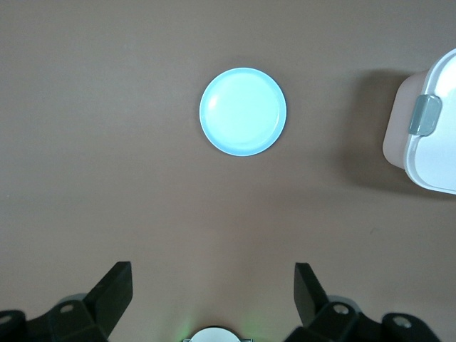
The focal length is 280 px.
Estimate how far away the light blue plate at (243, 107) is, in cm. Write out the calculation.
True span ~ 18.5 cm
Edge pixels: (242, 68), (242, 155)
Span in the image = 155 - 68 = 87 px
Distance = focal length * true span / span in the image = 280 * 18.5 / 87 = 59.5 cm
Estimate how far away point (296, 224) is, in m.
0.657
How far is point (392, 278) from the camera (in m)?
0.675
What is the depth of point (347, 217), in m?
0.648
